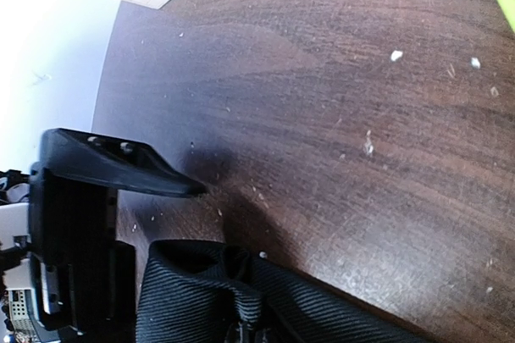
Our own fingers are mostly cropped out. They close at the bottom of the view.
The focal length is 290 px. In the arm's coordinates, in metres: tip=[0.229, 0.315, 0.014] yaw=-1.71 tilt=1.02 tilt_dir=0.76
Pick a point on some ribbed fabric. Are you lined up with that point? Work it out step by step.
Ribbed fabric: pixel (203, 287)
Where the gripper would land, going straight down: (252, 334)
Error right in the image: about 0.000 m
Error up in the image: about 0.020 m
Image right, in the arm's axes = (cos(yaw), sin(yaw)) = (cos(-1.71), sin(-1.71)) = (-0.139, -0.990)
Image up, in the arm's axes = (-sin(yaw), cos(yaw)) = (0.990, -0.139)
Move = error right * image right + error up * image up = 0.000 * (-0.139, -0.990) + 0.020 * (0.990, -0.139) = (0.020, -0.003) m
Target = tip + move = (0.229, 0.315) + (0.020, -0.003) = (0.249, 0.312) m
Distance to move = sqrt(0.020^2 + (-0.003)^2) = 0.02022 m
Lined up (within 0.02 m)? 0.02022 >= 0.02, so no
